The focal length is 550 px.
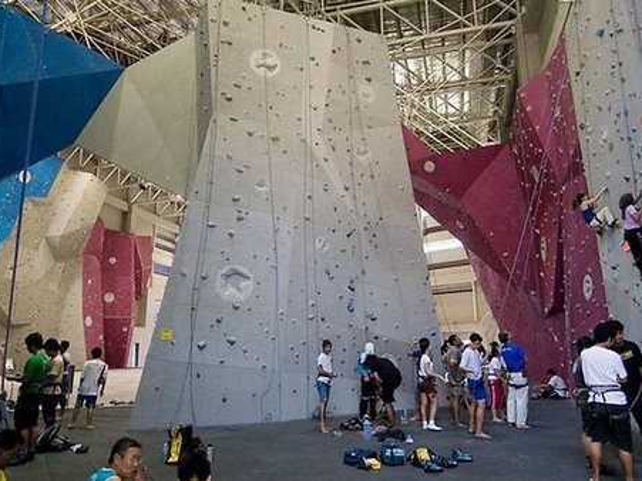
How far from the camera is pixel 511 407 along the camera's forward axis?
6.66 meters

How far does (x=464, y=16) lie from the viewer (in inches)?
535

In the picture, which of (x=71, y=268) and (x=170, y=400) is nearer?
(x=170, y=400)

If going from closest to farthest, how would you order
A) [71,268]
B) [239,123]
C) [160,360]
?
[160,360]
[239,123]
[71,268]

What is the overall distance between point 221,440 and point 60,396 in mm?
1645

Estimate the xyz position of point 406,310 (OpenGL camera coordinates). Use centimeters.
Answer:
(130, -107, -834)

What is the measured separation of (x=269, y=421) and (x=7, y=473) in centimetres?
319

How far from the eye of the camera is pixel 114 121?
826cm

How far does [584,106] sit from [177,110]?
551 cm

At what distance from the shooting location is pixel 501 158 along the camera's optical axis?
11.6 metres

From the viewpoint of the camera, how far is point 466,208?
11551 mm

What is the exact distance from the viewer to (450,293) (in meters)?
26.1

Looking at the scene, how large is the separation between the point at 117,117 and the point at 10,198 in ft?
25.9

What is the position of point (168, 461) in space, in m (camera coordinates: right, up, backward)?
(-1.23, -1.79, -4.45)

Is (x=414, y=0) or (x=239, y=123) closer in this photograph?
(x=239, y=123)

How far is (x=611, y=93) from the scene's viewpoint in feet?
19.8

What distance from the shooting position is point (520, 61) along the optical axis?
1324 centimetres

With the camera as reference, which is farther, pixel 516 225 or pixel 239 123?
pixel 516 225

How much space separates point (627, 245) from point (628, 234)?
19 cm

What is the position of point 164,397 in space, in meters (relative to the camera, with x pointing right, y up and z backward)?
(-1.82, -1.82, -6.39)

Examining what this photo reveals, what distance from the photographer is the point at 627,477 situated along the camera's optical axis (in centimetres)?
345

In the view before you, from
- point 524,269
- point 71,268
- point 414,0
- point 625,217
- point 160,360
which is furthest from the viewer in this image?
point 71,268

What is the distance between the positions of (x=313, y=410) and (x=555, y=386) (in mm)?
5138
